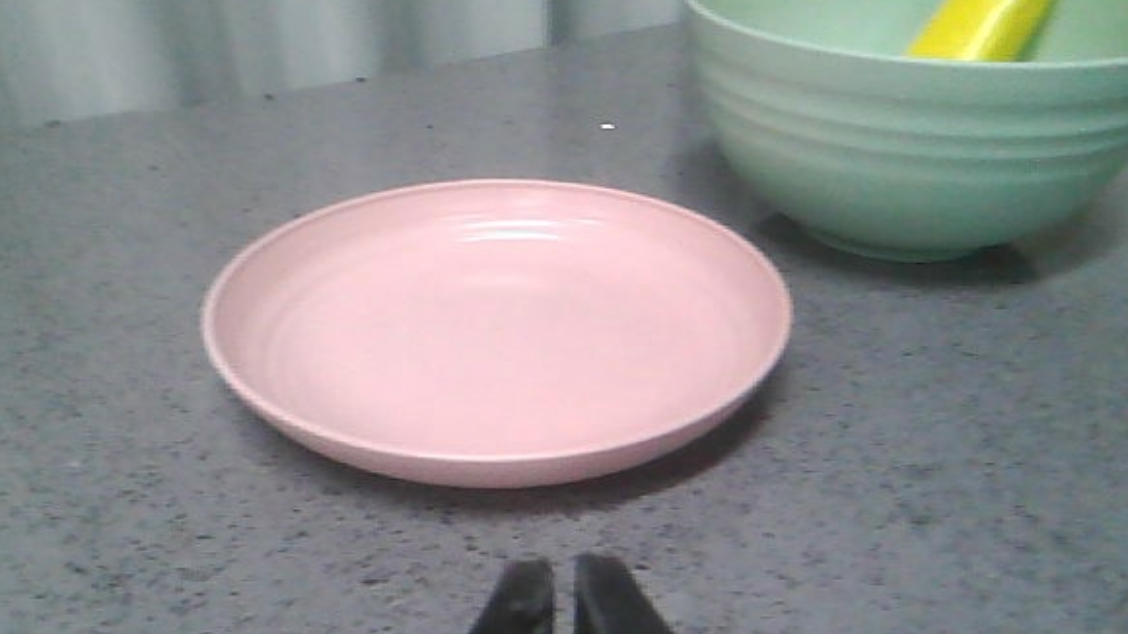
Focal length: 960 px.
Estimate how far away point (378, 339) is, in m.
0.346
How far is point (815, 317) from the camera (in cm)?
36.6
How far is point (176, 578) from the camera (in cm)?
25.2
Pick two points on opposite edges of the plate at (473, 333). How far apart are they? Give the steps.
Real size ≈ 18.4 cm
Edge pixels: (203, 333), (786, 333)
Size in pixels = 786 - 203 = 583 px
